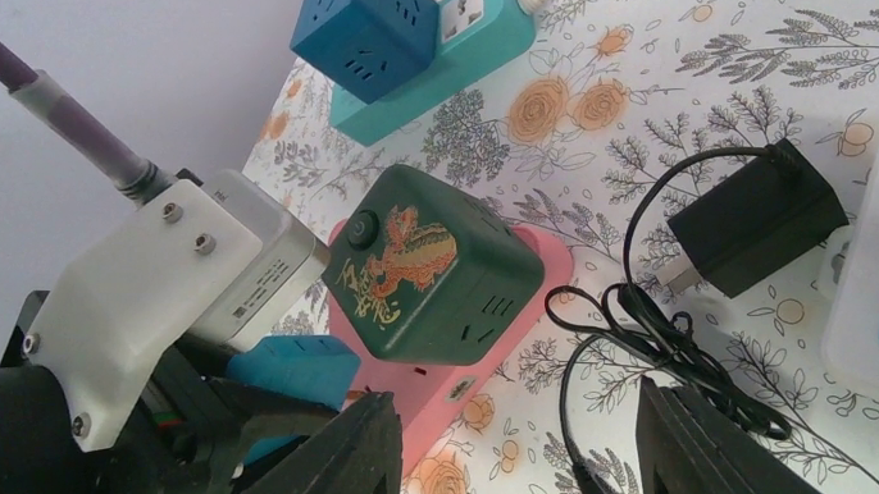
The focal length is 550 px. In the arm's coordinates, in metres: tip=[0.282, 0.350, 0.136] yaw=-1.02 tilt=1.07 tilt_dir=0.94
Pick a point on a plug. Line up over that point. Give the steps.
Plug: pixel (435, 273)
Going straight down, the gripper lands at: (750, 471)
Gap right in the image ≈ -0.064 m
Gap up in the image ≈ 0.058 m
Image right, in the arm's axes = (cos(yaw), sin(yaw)) = (cos(-1.02), sin(-1.02)) = (0.523, -0.852)
Image up, in the arm's axes = (-sin(yaw), cos(yaw)) = (0.852, 0.523)
Move = gap right × image right + gap up × image up = -0.064 × (0.523, -0.852) + 0.058 × (0.852, 0.523) = (0.016, 0.085) m
Target = tip + move = (0.282, 0.350) + (0.016, 0.085) = (0.298, 0.435) m
Length of the move = √(0.016² + 0.085²) = 0.086 m
Lined up to begin with (within 0.02 m)? 0.086 ≥ 0.02, so no
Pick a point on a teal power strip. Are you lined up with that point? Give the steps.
Teal power strip: pixel (483, 47)
Going straight down, the gripper lands at: (750, 471)
Gap right in the image ≈ -0.101 m
Gap up in the image ≈ 0.236 m
Image right, in the arm's axes = (cos(yaw), sin(yaw)) = (cos(-1.02), sin(-1.02)) = (0.523, -0.852)
Image up, in the arm's axes = (-sin(yaw), cos(yaw)) = (0.852, 0.523)
Move = gap right × image right + gap up × image up = -0.101 × (0.523, -0.852) + 0.236 × (0.852, 0.523) = (0.148, 0.209) m
Target = tip + move = (0.282, 0.350) + (0.148, 0.209) = (0.430, 0.559) m
Length of the move = √(0.148² + 0.209²) = 0.256 m
Lined up (within 0.02 m)? 0.256 ≥ 0.02, so no
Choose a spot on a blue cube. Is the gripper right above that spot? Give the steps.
Blue cube: pixel (367, 19)
Going straight down, the gripper lands at: (750, 471)
Gap right in the image ≈ -0.132 m
Gap up in the image ≈ 0.224 m
Image right, in the arm's axes = (cos(yaw), sin(yaw)) = (cos(-1.02), sin(-1.02)) = (0.523, -0.852)
Image up, in the arm's axes = (-sin(yaw), cos(yaw)) = (0.852, 0.523)
Move = gap right × image right + gap up × image up = -0.132 × (0.523, -0.852) + 0.224 × (0.852, 0.523) = (0.122, 0.230) m
Target = tip + move = (0.282, 0.350) + (0.122, 0.230) = (0.404, 0.580) m
Length of the move = √(0.122² + 0.230²) = 0.260 m
Lined up (within 0.02 m)? 0.260 ≥ 0.02, so no
